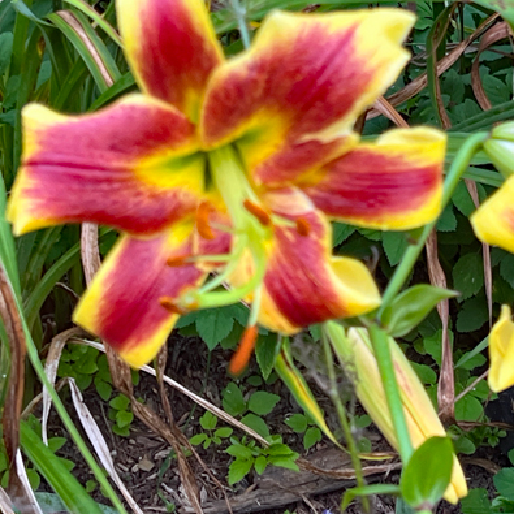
[INFO] depth at the green stem @ [428, 227]: 47.2 cm
[INFO] the green stem @ [428, 227] → pixel [289, 116] length: 6.9 cm
[INFO] depth to pixel [135, 299]: 48.8 cm
[INFO] line length pixel [312, 312] to pixel [309, 94]: 8.7 cm
[INFO] camera range to pixel [289, 116]: 46.9 cm
[INFO] pixel [309, 94] depth from viewpoint: 45.7 cm
